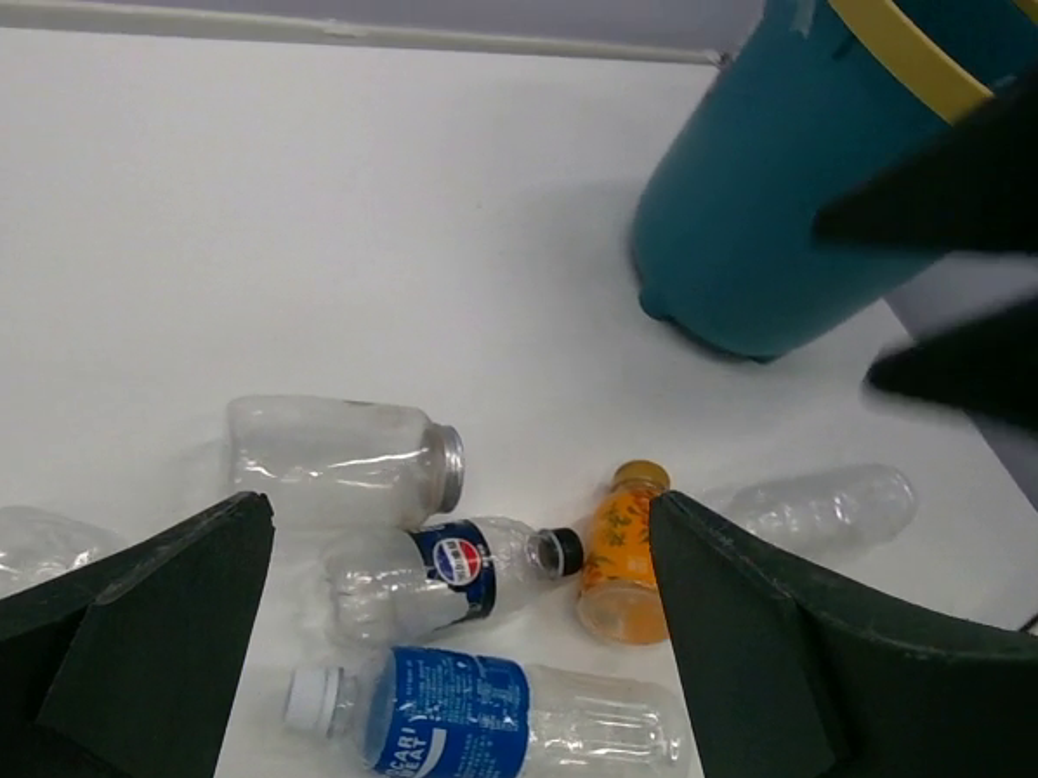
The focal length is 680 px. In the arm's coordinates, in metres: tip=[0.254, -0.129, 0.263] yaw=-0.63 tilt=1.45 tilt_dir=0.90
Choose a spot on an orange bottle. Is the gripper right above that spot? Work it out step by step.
Orange bottle: at (618, 608)
Where the gripper would land: (317, 684)
Offset right in the picture ~ 0.166 m
Offset up in the picture ~ 0.052 m
Picture right, in the arm's axes = (cos(yaw), sin(yaw)) = (cos(-0.63), sin(-0.63)) = (0.808, -0.589)
Picture up, in the arm's axes = (-sin(yaw), cos(yaw)) = (0.589, 0.808)
Move = offset right * picture right + offset up * picture up = 0.166 * (0.808, -0.589) + 0.052 * (0.589, 0.808) = (0.165, -0.056) m
Target = tip + move = (0.254, -0.129) + (0.165, -0.056) = (0.419, -0.185) m
Length of the move = sqrt(0.165**2 + (-0.056)**2) = 0.174 m
Lined up (within 0.02 m)? 0.174 >= 0.02, so no
